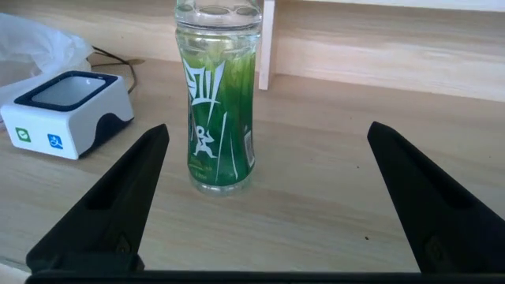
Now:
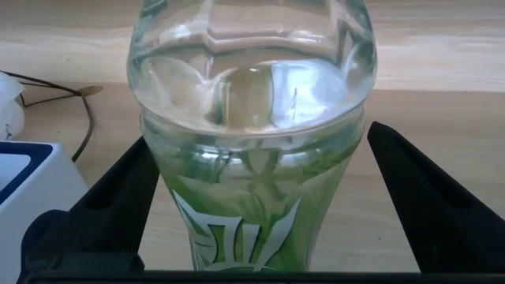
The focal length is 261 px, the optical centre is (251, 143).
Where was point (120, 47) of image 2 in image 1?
[159, 31]
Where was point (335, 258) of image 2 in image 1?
[278, 166]
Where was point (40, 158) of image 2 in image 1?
[109, 82]
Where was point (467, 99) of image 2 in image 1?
[426, 97]
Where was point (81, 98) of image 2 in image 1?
[129, 65]
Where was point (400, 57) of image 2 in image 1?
[375, 59]
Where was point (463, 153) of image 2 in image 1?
[399, 128]
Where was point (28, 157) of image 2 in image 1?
[104, 81]
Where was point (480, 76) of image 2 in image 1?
[440, 80]
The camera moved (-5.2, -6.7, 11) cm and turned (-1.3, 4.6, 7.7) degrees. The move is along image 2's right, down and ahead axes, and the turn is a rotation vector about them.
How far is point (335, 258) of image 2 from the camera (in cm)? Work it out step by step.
Same point in image 1: (278, 166)
Lens distortion: small
Without the rotation = (278, 166) rotated by (1.3, -4.6, -7.7) degrees = (259, 158)
Shift in y = 158 − 258 = -100 px
Pixels from centre = 158 − 143 = 15 px
Depth = (focal length × move down − pixels from centre × move ahead) / shift = (261 × (-6.7) − 15 × 11) / (-100) = (-1748.7 − 165) / (-100) = -1913.7 / (-100) = 19.1 cm
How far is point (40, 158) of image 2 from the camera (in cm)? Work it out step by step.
Same point in image 1: (109, 82)
Lens distortion: small
Without the rotation = (109, 82) rotated by (1.3, -4.6, -7.7) degrees = (72, 95)
Shift in y = 95 − 158 = -63 px
Pixels from centre = 95 − 143 = -48 px
Depth = (focal length × move down − pixels from centre × move ahead) / shift = (261 × (-6.7) − (-48) × 11) / (-63) = (-1748.7 − (-528)) / (-63) = -1220.7 / (-63) = 19.4 cm
